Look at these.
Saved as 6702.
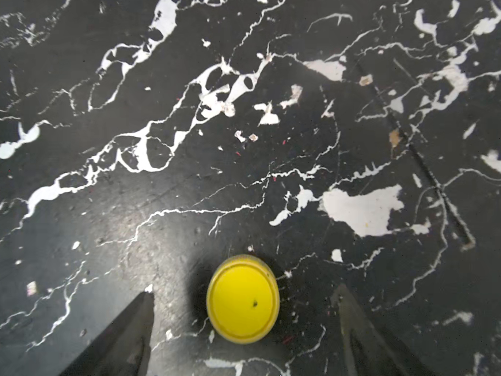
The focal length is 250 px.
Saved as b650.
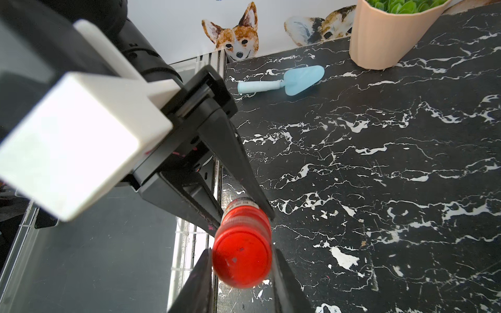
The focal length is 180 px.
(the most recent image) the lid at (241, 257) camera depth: 89 mm.
